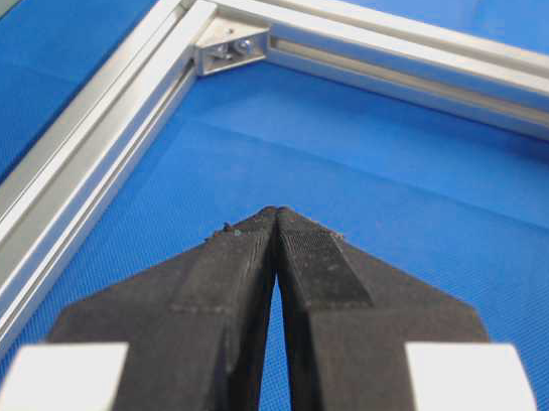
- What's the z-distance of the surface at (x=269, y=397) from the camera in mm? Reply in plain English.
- In camera coordinates, the surface at (x=269, y=397) has a depth of 223 mm.
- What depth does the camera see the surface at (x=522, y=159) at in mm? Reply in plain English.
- The scene depth at the surface at (x=522, y=159) is 304 mm.
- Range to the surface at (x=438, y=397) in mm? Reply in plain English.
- Along the camera's viewing axis, the surface at (x=438, y=397) is 65 mm out.
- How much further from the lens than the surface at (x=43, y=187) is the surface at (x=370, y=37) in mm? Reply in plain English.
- The distance from the camera to the surface at (x=370, y=37) minus the distance to the surface at (x=43, y=187) comes out to 71 mm.
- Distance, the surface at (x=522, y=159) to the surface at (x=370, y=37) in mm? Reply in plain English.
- The 3D distance between the surface at (x=522, y=159) and the surface at (x=370, y=37) comes to 94 mm.
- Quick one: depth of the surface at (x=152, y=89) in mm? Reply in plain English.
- The range from the camera to the surface at (x=152, y=89) is 286 mm.
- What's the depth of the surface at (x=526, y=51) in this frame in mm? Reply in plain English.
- The camera sees the surface at (x=526, y=51) at a depth of 315 mm.
